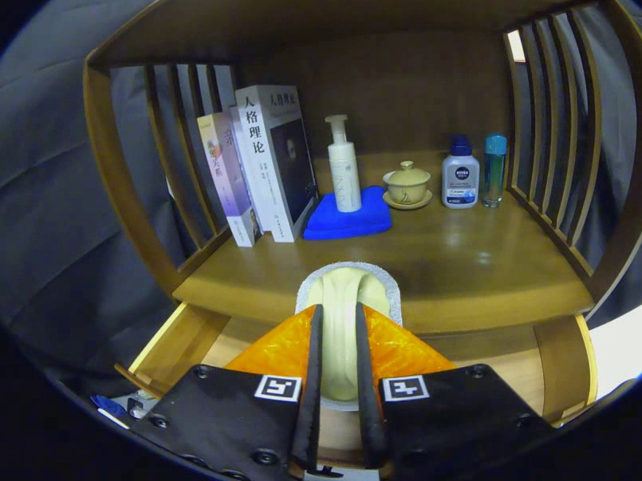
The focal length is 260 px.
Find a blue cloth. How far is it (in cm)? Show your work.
Position in the image: (332, 224)
Edges: (307, 221), (388, 207)
Size in the image = sqrt((388 - 307)^2 + (221 - 207)^2) = 82 px
Physical size: about 12.9 cm
Depth = focal length * physical size / size in the image = 260 * 12.9 / 82 = 40.9 cm
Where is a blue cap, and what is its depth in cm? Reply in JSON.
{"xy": [495, 144], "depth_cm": 34.7}
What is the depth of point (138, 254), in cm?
25.0
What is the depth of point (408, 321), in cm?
22.2
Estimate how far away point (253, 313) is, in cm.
25.6
